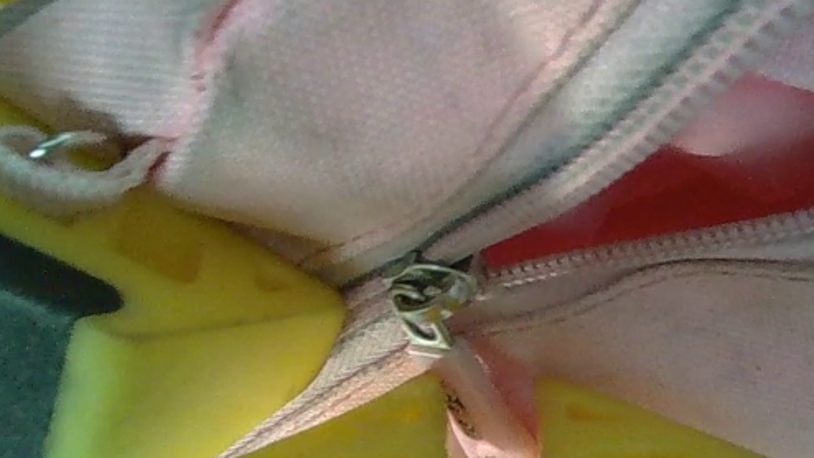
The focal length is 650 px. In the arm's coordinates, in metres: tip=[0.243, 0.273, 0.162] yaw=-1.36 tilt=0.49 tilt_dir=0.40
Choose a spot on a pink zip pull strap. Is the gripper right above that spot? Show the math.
Pink zip pull strap: pixel (483, 432)
Spot straight below the gripper: (495, 411)
Gap right in the picture ≈ -0.001 m
Gap up in the picture ≈ -0.002 m
Picture right, in the arm's axes = (cos(yaw), sin(yaw)) = (cos(-1.36), sin(-1.36)) = (0.209, -0.978)
Picture up, in the arm's axes = (-sin(yaw), cos(yaw)) = (0.978, 0.209)
Move = gap right · picture right + gap up · picture up = -0.001 · (0.209, -0.978) + (-0.002) · (0.978, 0.209) = (-0.002, 0.001) m
New position = tip + move = (0.243, 0.273) + (-0.002, 0.001) = (0.241, 0.274) m
Length of the move = √((-0.002)² + 0.001²) = 0.002 m
Lined up (within 0.02 m)? 0.002 < 0.02, so yes
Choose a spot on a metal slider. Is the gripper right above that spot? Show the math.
Metal slider: pixel (429, 302)
Spot straight below the gripper: (495, 411)
Gap right in the picture ≈ -0.007 m
Gap up in the picture ≈ 0.019 m
Picture right, in the arm's axes = (cos(yaw), sin(yaw)) = (cos(-1.36), sin(-1.36)) = (0.209, -0.978)
Picture up, in the arm's axes = (-sin(yaw), cos(yaw)) = (0.978, 0.209)
Move = gap right · picture right + gap up · picture up = -0.007 · (0.209, -0.978) + 0.019 · (0.978, 0.209) = (0.017, 0.011) m
New position = tip + move = (0.243, 0.273) + (0.017, 0.011) = (0.260, 0.284) m
Length of the move = √(0.017² + 0.011²) = 0.02025 m
Lined up (within 0.02 m)? 0.02025 ≥ 0.02, so no
